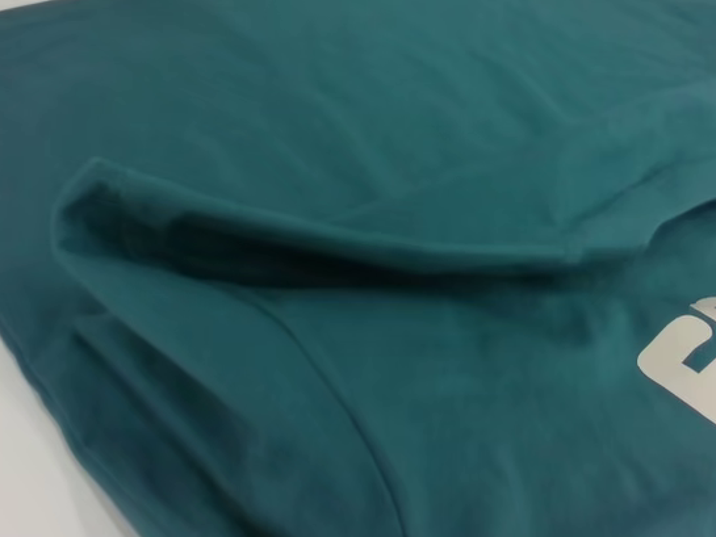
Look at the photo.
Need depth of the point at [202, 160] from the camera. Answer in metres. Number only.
0.349
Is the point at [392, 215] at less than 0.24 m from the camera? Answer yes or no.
No
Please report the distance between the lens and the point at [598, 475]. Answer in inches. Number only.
9.4
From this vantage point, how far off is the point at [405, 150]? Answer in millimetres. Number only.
373
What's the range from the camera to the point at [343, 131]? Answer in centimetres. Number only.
37.7
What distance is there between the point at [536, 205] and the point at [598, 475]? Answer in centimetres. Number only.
14.4
